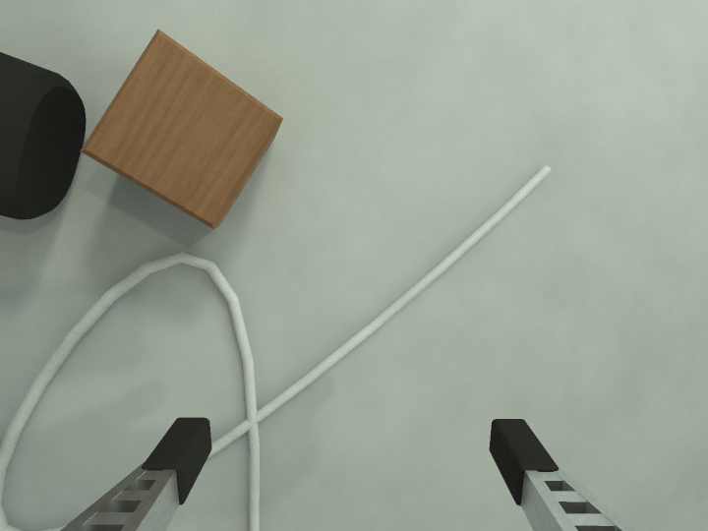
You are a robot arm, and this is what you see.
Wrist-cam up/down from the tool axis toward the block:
up
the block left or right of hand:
left
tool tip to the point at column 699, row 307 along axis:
5 inches
